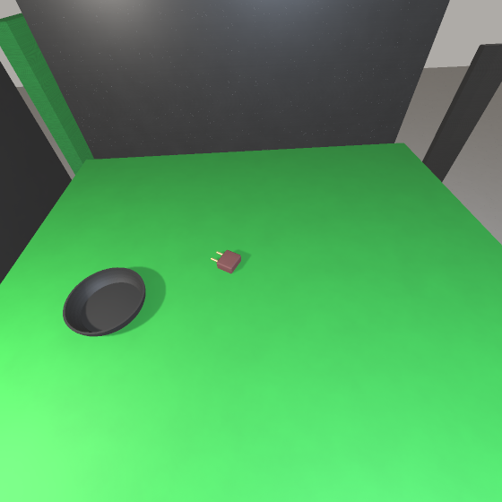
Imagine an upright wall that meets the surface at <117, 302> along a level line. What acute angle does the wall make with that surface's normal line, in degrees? About 0 deg.
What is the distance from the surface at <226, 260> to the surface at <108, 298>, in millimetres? About 220 mm.
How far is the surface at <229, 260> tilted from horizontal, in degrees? About 1 deg.
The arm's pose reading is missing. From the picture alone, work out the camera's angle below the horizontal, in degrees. About 48 deg.
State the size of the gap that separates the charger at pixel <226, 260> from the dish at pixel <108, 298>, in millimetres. About 128 mm.
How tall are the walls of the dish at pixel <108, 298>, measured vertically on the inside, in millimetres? About 26 mm.
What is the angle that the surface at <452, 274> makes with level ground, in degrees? About 0 deg.
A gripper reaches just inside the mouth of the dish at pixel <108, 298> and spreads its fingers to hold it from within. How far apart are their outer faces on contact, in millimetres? About 122 mm.
